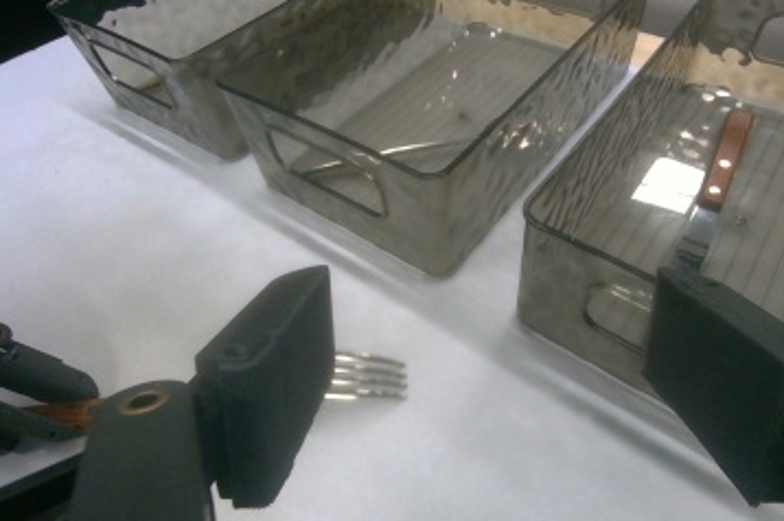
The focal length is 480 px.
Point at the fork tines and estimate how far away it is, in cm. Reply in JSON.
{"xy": [369, 373], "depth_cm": 22.5}
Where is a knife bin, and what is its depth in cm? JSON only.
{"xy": [750, 220], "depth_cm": 27.7}
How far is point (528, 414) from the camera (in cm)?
21.4
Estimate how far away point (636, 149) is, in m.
0.311
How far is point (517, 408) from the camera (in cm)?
21.6
